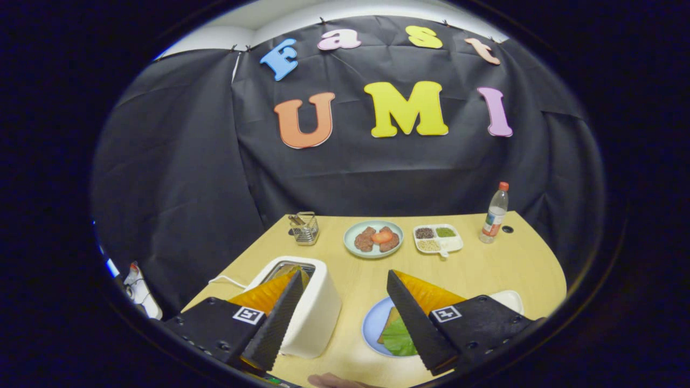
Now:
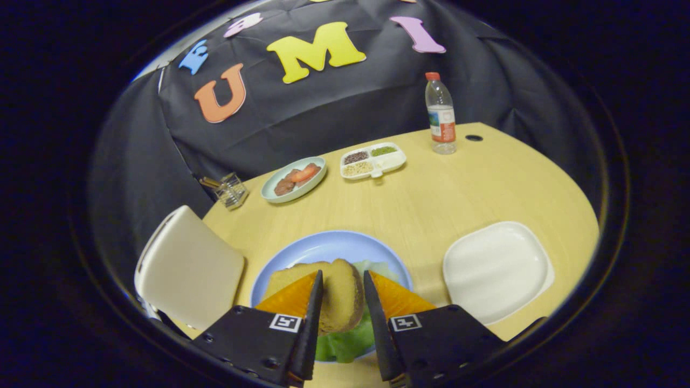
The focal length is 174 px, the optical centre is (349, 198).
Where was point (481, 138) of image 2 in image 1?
[512, 229]
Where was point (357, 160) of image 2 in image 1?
[427, 237]
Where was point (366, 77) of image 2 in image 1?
[442, 154]
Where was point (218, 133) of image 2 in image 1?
[290, 159]
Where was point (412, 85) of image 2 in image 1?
[474, 169]
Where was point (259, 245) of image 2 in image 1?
[349, 290]
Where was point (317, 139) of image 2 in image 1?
[386, 199]
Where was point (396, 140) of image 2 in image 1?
[453, 222]
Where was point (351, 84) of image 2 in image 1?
[430, 158]
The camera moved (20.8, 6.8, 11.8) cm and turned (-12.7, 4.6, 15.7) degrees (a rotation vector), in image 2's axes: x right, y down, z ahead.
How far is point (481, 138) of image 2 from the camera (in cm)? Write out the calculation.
In image 1: (512, 229)
Lens distortion: too large to triangulate
Estimated depth ≈ 39.5 cm
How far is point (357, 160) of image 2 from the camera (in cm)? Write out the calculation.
In image 1: (427, 237)
Lens distortion: too large to triangulate
Estimated depth ≈ 44.1 cm
